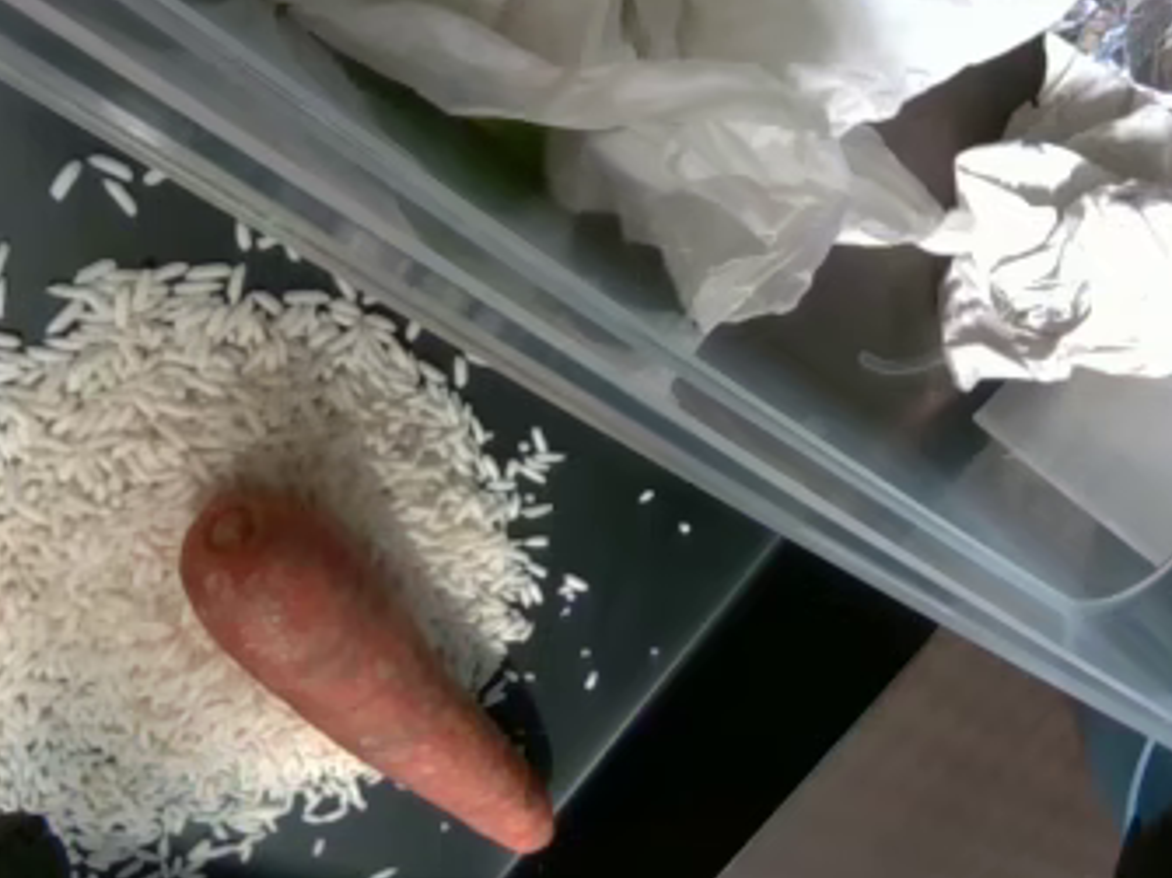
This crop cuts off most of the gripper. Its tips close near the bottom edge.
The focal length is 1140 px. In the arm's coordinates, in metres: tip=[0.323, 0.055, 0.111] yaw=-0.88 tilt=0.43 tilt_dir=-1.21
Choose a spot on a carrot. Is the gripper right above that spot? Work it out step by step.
Carrot: pixel (295, 610)
Going straight down, the gripper lands at: (297, 301)
Offset right in the picture ~ -0.011 m
Offset up in the picture ~ -0.039 m
Picture right, in the arm's axes = (cos(yaw), sin(yaw)) = (cos(-0.88), sin(-0.88)) = (0.637, -0.771)
Picture up, in the arm's axes = (-sin(yaw), cos(yaw)) = (0.771, 0.637)
Move = offset right * picture right + offset up * picture up = -0.011 * (0.637, -0.771) + (-0.039) * (0.771, 0.637) = (-0.037, -0.016) m
New position = tip + move = (0.323, 0.055) + (-0.037, -0.016) = (0.286, 0.039) m
Length of the move = sqrt((-0.037)**2 + (-0.016)**2) = 0.040 m
Lined up (within 0.02 m)? 0.040 >= 0.02, so no
